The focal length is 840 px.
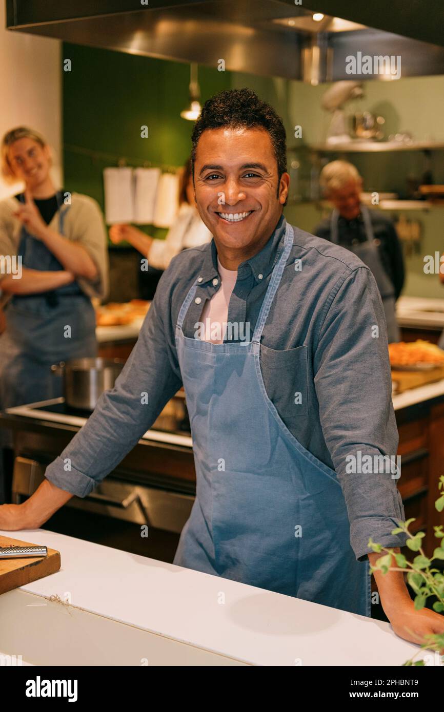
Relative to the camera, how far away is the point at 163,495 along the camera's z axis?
2307 mm

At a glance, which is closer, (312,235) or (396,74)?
(312,235)

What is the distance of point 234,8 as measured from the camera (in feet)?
5.35

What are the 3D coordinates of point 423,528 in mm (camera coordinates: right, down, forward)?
(711, 608, 2957)

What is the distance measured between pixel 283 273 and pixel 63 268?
2230 millimetres

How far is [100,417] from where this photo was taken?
1709mm

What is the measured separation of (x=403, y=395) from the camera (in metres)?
2.97

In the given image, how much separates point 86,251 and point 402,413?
1.58 metres

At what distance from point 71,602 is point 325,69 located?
1.79 metres

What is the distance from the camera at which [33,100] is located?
14.1 ft

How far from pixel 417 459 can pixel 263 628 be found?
5.94 ft

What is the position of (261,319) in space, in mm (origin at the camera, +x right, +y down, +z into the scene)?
(74, -68, 1567)

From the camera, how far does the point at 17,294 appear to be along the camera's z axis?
3.61m

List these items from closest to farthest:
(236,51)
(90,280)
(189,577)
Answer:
(189,577)
(236,51)
(90,280)

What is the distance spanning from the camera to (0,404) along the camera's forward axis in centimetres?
364

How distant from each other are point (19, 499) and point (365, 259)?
2553 millimetres

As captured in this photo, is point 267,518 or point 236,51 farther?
point 236,51

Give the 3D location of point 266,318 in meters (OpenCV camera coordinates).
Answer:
(0.08, -0.07, 1.56)

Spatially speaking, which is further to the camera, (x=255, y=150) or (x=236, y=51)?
(x=236, y=51)

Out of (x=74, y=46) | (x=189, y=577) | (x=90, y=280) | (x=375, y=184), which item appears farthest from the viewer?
(x=375, y=184)

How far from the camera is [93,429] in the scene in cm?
170

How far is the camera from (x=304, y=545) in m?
1.60

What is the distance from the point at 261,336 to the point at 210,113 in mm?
413
